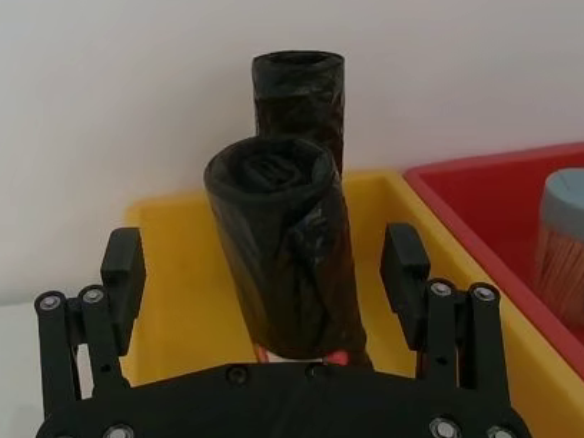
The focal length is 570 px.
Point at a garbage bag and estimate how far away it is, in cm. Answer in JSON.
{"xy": [285, 232], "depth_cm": 16.0}
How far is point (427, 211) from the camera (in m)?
0.32
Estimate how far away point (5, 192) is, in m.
0.34
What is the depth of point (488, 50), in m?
0.37
